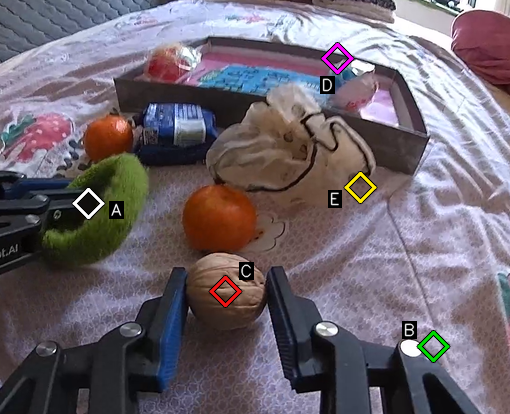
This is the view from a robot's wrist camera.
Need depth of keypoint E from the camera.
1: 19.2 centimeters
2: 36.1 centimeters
1
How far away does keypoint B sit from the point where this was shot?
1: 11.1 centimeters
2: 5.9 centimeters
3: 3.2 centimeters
1
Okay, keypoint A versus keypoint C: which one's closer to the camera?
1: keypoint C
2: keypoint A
1
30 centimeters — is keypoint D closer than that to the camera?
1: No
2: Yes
1
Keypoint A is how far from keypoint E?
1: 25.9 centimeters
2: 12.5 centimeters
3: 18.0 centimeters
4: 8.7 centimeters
3
